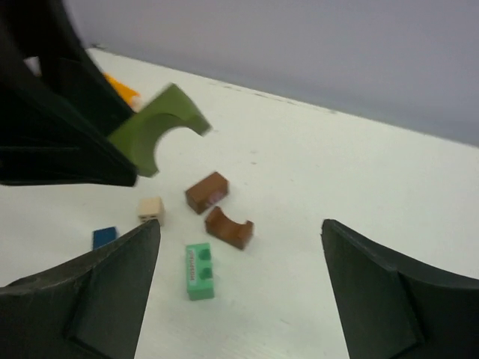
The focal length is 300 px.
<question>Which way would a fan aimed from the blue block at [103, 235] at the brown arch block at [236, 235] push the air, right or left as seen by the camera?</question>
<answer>right</answer>
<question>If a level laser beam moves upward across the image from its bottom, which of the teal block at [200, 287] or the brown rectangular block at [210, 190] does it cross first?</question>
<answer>the teal block</answer>
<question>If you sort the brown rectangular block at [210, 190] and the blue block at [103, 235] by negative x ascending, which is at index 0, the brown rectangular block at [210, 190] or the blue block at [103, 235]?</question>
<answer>the brown rectangular block</answer>
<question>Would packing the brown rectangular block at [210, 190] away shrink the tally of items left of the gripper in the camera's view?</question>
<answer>yes</answer>
